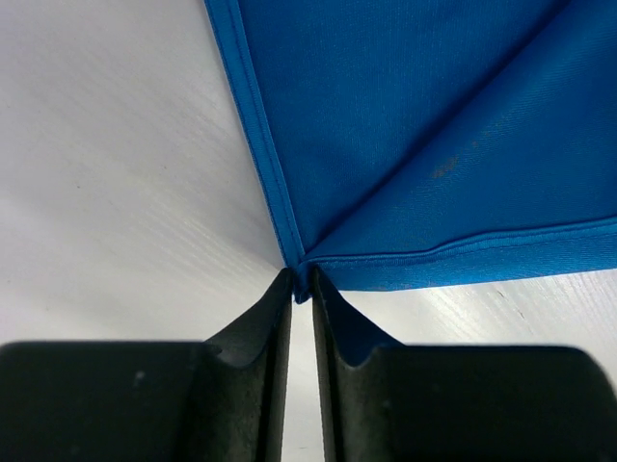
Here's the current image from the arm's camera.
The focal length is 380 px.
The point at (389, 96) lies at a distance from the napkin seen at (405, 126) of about 1.1 centimetres.
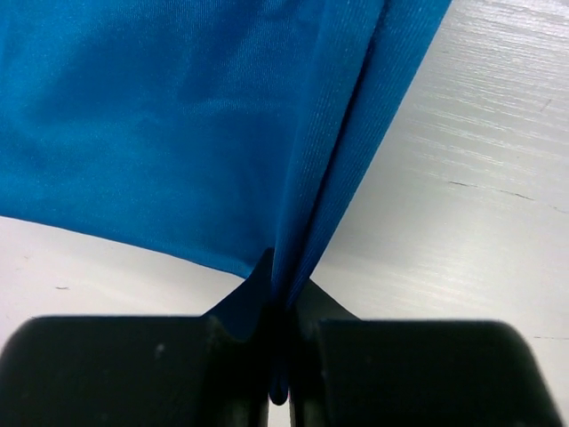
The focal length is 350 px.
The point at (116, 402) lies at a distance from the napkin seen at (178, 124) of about 12.6 centimetres.
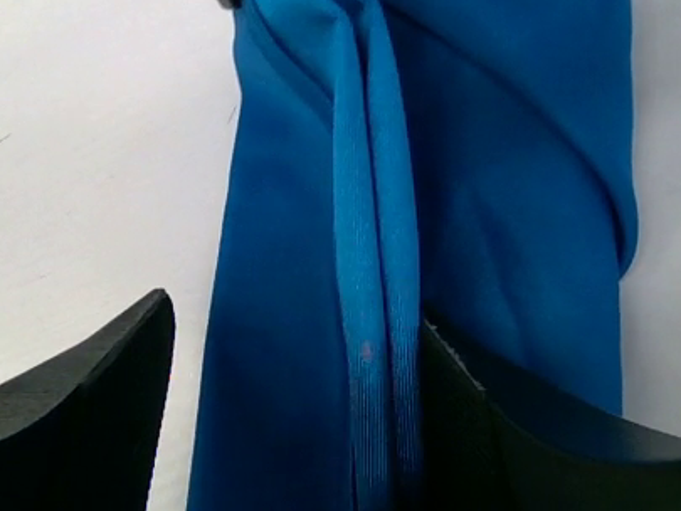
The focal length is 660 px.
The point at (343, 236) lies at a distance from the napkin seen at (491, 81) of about 6.1 centimetres.
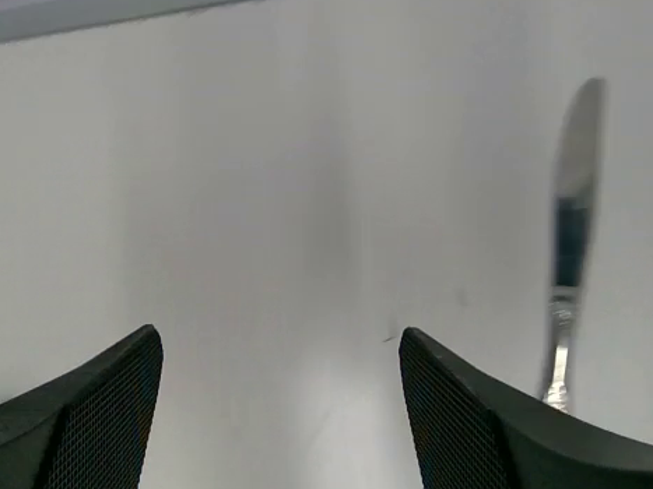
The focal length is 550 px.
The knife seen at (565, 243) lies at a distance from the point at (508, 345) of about 6.3 centimetres.
